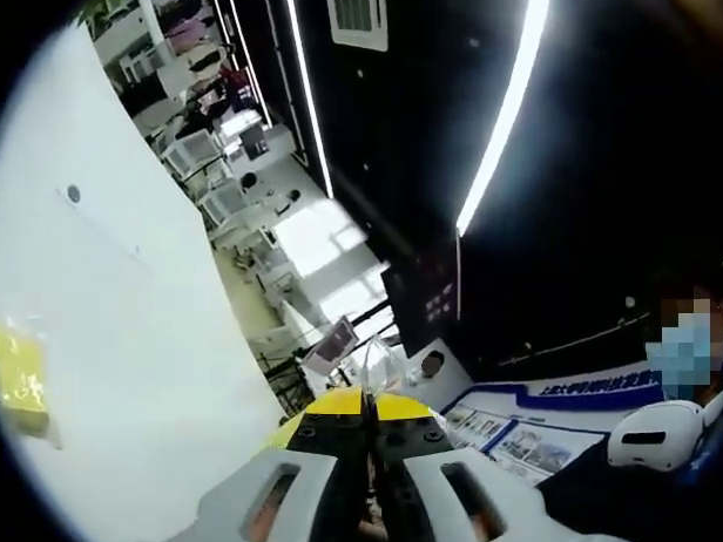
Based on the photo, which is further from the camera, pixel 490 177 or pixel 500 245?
pixel 500 245

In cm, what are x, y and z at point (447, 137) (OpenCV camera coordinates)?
(90.7, -141.8, 226.0)

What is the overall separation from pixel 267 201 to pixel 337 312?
2.583 meters

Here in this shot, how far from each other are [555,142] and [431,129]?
1423 millimetres

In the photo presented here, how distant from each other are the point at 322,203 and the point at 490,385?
5300mm

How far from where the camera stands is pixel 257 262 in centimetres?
451.2

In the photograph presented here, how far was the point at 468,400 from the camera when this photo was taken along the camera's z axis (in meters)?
3.460

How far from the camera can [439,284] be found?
37.98 inches

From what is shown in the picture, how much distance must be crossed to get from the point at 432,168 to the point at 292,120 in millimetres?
4399

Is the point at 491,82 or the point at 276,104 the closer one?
the point at 491,82

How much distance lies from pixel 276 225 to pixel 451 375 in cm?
496.9

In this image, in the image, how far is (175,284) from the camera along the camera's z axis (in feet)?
1.619

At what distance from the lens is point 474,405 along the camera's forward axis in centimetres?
308.1

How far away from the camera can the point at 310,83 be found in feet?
10.614

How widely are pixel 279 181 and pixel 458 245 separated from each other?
6072mm

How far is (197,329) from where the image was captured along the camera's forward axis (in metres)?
0.496

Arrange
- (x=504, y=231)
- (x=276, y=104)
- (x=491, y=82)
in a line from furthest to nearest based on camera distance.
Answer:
1. (x=276, y=104)
2. (x=504, y=231)
3. (x=491, y=82)

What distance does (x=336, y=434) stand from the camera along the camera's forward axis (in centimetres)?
7.0

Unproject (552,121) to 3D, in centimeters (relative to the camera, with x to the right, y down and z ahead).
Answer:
(141.7, -113.1, 118.8)

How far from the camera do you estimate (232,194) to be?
257.4cm

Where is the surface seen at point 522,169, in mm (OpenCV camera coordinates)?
(1405, -896, 1712)

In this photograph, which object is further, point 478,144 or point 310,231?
point 310,231

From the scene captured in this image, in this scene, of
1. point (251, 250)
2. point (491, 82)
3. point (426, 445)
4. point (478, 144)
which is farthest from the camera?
point (251, 250)
